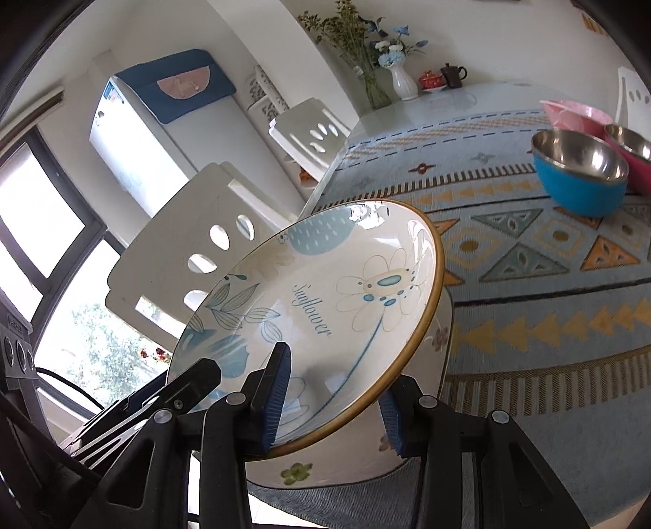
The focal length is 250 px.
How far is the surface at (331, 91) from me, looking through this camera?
Depth: 75.2 cm.
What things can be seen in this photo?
Plates, bowls, a table with a cloth, white chairs, vases of flowers, a window, gripper
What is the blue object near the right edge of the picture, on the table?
It is a bowl with a blue outside and a shiny metal inside.
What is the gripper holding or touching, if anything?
A floral plate with a brown rim
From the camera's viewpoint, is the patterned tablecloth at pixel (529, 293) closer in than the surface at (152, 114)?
yes
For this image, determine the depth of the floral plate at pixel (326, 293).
17.3 cm from the camera.
